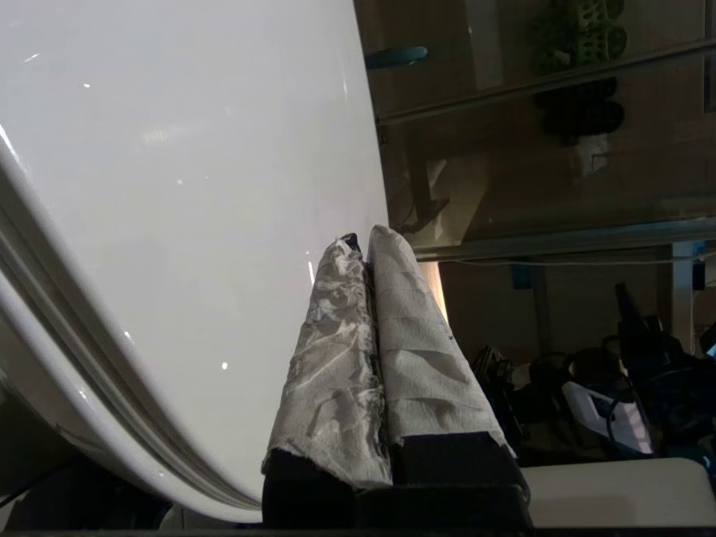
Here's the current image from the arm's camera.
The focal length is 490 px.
Input: Give me the depth of point 535,142.
Output: The camera sees point 535,142 at a depth of 147.5cm.
Input: Which would the camera see as farther away: point 556,321 or point 77,132?
Output: Between point 556,321 and point 77,132, the more distant from the lens is point 556,321.
Input: Depth to point 335,147, please.
Output: The picture puts point 335,147 at a depth of 41.5cm.
Input: Give the 3D distance separating point 212,130 and point 47,284.
Output: Point 212,130 and point 47,284 are 12.7cm apart.
Input: Judging by depth only, is point 47,284 nearer to the viewer than point 201,407?
Output: yes
Input: Estimate how far from the lens point 212,130 is.
Output: Point 212,130 has a depth from the camera of 26.7cm.
